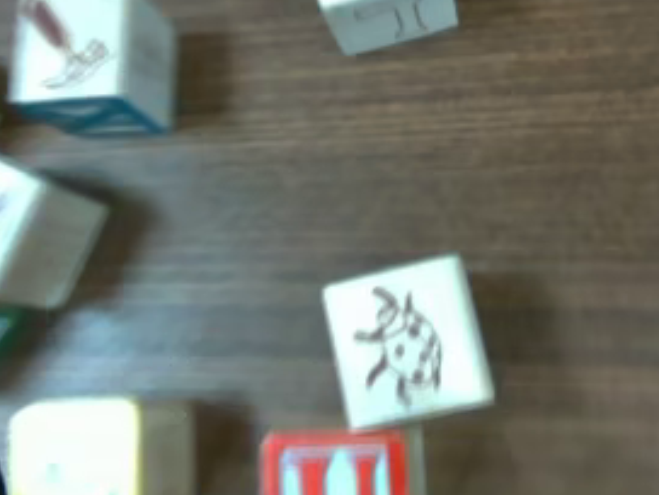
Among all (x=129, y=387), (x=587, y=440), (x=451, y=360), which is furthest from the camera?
(x=129, y=387)

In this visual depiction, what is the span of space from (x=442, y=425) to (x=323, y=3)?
102mm

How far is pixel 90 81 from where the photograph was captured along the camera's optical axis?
0.19m

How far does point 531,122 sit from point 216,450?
113mm

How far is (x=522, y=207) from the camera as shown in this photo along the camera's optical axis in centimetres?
19.1

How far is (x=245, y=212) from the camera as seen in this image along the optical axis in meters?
0.21

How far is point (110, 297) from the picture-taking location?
212 mm

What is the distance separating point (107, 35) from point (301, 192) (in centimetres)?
6.1

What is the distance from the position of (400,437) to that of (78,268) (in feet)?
0.34

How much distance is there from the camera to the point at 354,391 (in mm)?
162

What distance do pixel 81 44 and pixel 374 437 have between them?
0.383 feet

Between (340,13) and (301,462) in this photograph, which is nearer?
(301,462)

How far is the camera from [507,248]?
0.19m

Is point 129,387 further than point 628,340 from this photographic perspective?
Yes

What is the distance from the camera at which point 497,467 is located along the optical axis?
0.18 m

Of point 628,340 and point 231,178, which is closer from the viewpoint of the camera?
point 628,340

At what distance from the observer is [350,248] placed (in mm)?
199

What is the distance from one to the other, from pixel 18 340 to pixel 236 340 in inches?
2.47

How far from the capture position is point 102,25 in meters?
0.19

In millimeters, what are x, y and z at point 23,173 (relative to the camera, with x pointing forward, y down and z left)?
(190, -18, 73)

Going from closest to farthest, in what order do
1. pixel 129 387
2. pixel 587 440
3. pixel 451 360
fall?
pixel 451 360 → pixel 587 440 → pixel 129 387

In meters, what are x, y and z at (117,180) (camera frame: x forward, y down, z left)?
(0.217, -0.019, 0.058)

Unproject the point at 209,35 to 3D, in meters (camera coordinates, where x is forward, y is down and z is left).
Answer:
(0.218, -0.059, 0.033)
